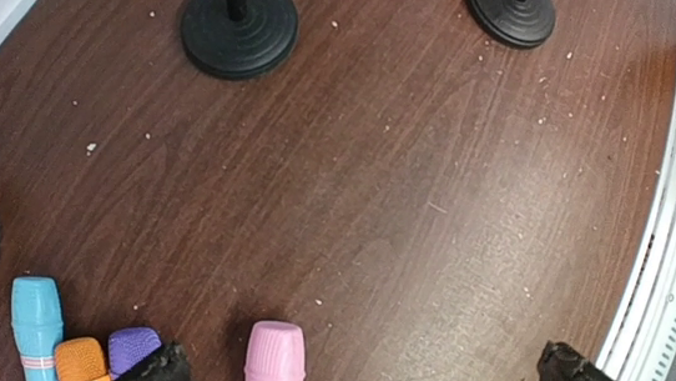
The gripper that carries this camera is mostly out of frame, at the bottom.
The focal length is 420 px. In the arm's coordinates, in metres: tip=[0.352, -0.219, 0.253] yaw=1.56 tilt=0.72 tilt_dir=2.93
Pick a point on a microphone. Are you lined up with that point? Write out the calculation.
Microphone: pixel (277, 355)
Spot straight below the gripper: (312, 303)
Offset right in the image ≈ -0.028 m
Offset up in the image ≈ -0.035 m
Image right, in the arm's axes = (cos(yaw), sin(yaw)) = (cos(1.56), sin(1.56)) = (0.011, 1.000)
Image up, in the arm's axes = (-sin(yaw), cos(yaw)) = (-1.000, 0.011)
Move = offset right × image right + offset up × image up = -0.028 × (0.011, 1.000) + (-0.035) × (-1.000, 0.011) = (0.035, -0.028) m
New position = tip + move = (0.352, -0.219) + (0.035, -0.028) = (0.387, -0.247) m
Length of the move = √(0.035² + (-0.028)²) = 0.045 m
Lined up (within 0.02 m)? 0.045 ≥ 0.02, so no
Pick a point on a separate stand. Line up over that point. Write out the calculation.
Separate stand: pixel (509, 1)
Spot straight below the gripper: (312, 303)
Offset right in the image ≈ 0.197 m
Offset up in the image ≈ 0.302 m
Image right, in the arm's axes = (cos(yaw), sin(yaw)) = (cos(1.56), sin(1.56)) = (0.011, 1.000)
Image up, in the arm's axes = (-sin(yaw), cos(yaw)) = (-1.000, 0.011)
Move = offset right × image right + offset up × image up = 0.197 × (0.011, 1.000) + 0.302 × (-1.000, 0.011) = (-0.300, 0.200) m
New position = tip + move = (0.352, -0.219) + (-0.300, 0.200) = (0.052, -0.019) m
Length of the move = √((-0.300)² + 0.200²) = 0.361 m
Already lined up (within 0.02 m)? 0.361 ≥ 0.02, so no
